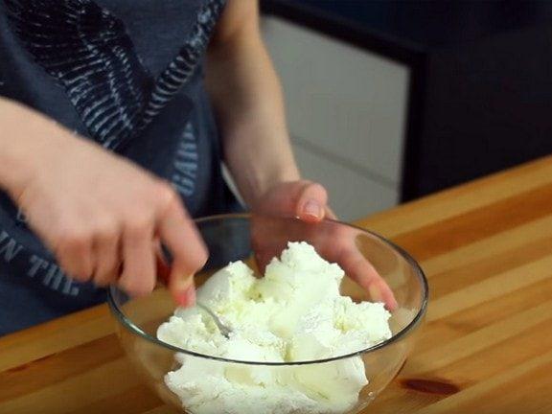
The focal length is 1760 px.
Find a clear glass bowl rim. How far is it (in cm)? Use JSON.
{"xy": [301, 362], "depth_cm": 122.9}
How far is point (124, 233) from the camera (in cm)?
124.4
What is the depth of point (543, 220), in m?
1.66
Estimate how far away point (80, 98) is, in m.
1.61
